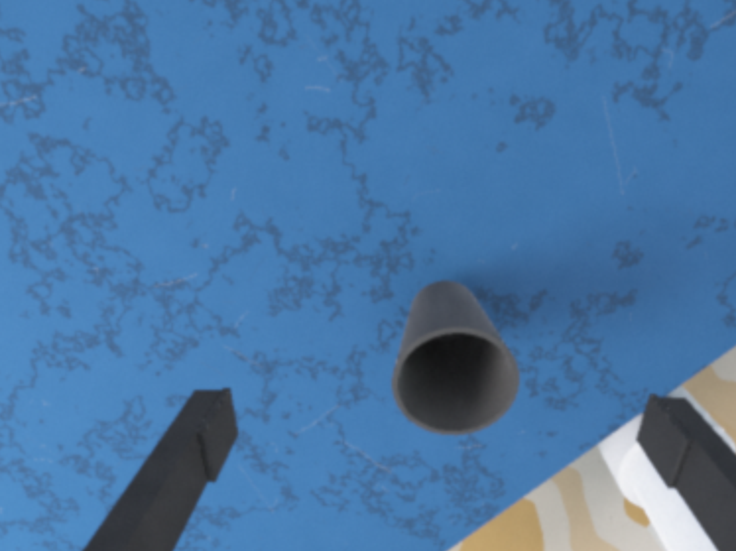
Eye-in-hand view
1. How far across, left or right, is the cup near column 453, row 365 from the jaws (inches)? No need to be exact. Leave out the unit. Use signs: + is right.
1
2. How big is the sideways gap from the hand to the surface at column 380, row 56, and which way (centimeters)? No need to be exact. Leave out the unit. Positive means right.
-2
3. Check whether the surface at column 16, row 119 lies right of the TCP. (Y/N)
N
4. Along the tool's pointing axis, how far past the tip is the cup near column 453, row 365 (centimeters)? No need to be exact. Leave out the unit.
17
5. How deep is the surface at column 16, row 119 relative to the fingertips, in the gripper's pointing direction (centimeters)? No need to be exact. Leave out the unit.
21
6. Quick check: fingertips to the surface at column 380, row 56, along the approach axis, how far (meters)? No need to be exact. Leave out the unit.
0.21
